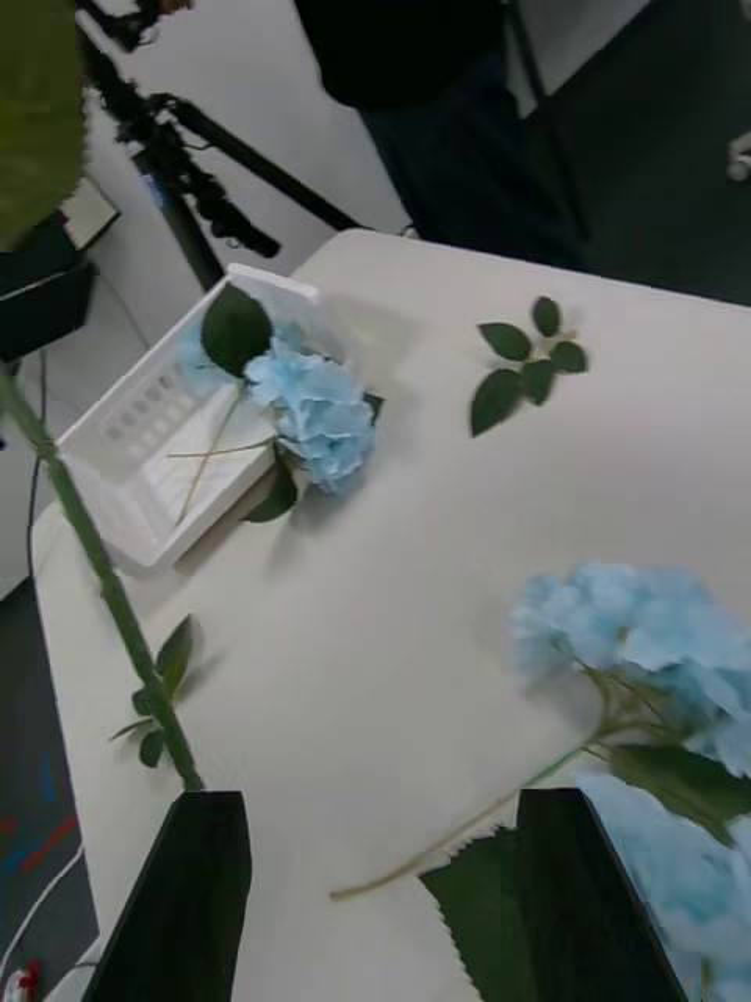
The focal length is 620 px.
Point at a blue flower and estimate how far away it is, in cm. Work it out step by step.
Position in the image: (319, 412)
Opposite edges: (271, 347), (361, 466)
Size in the image = √((361 − 271)² + (466 − 347)²) = 149 px
True size ≈ 15.8 cm
Distance from the camera = focal length × true size / size in the image = 620 × 15.8 / 149 = 65.7 cm
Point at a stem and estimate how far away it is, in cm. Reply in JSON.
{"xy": [406, 868], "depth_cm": 38.7}
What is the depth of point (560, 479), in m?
0.50
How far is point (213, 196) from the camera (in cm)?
106.8
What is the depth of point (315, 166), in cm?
224.5
